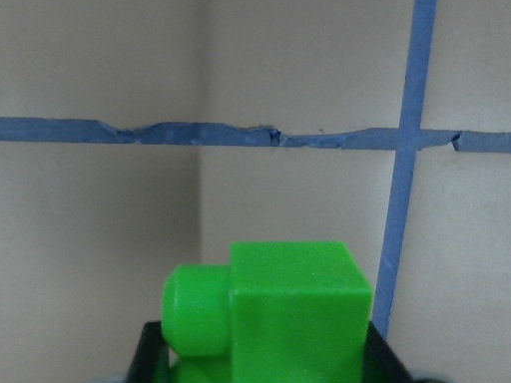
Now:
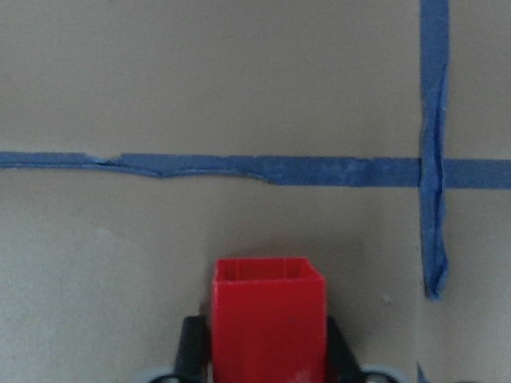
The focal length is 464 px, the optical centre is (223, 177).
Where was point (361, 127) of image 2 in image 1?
out of view
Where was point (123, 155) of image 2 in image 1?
out of view
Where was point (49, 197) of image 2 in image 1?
out of view
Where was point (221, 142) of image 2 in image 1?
out of view
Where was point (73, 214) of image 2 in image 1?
out of view
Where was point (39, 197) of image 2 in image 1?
out of view
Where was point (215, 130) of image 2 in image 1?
out of view
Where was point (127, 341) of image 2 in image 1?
out of view
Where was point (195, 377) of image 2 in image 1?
on the gripper
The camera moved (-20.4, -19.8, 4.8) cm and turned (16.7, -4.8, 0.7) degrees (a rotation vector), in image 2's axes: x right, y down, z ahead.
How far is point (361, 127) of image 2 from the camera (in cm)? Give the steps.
Same point in image 1: out of view, so can't triangulate
Depth ≈ 16.0 cm
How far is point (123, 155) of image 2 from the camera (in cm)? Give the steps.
Same point in image 1: out of view, so can't triangulate
Depth ≈ 16.1 cm
